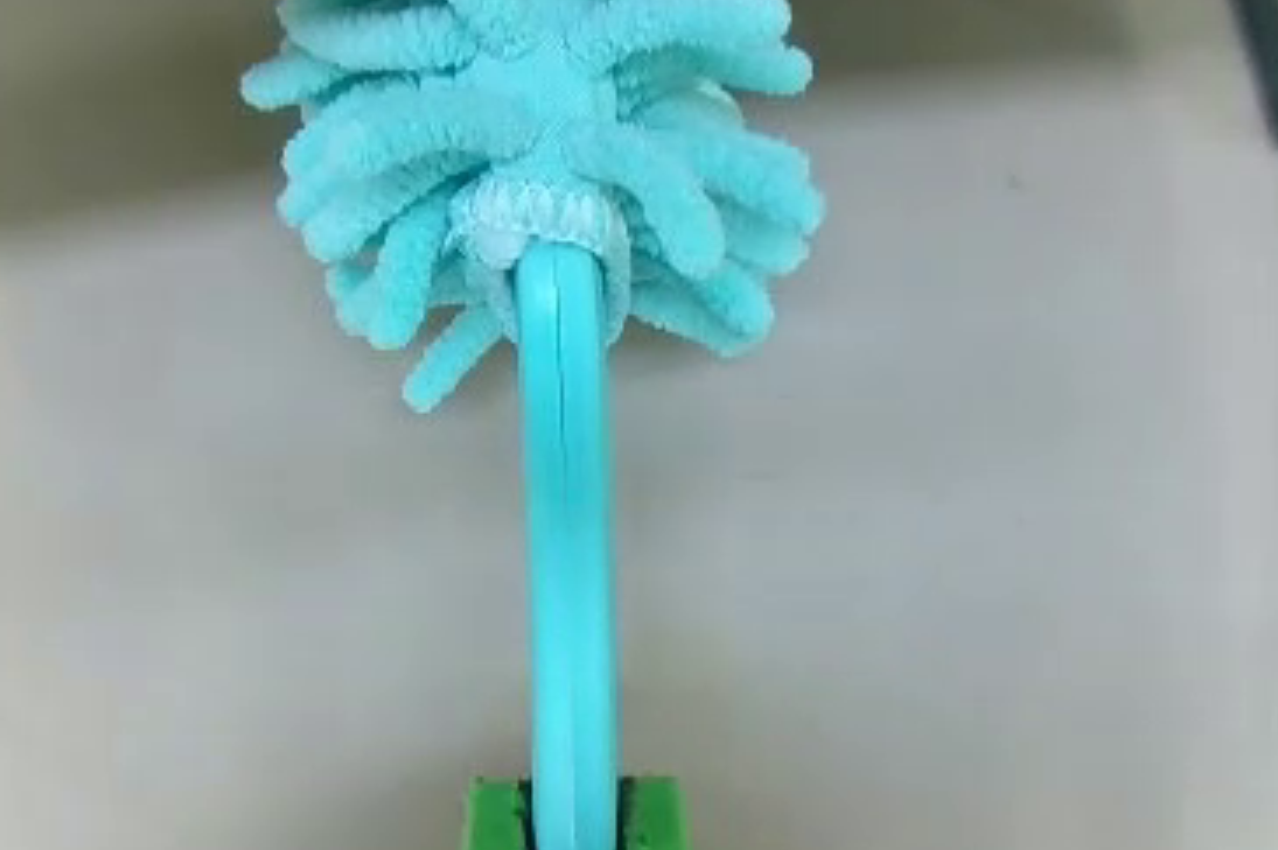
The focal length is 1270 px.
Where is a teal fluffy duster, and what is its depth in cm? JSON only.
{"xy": [516, 54], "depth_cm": 13.4}
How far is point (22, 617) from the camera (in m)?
0.238
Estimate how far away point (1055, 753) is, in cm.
22.2
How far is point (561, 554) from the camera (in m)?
0.133
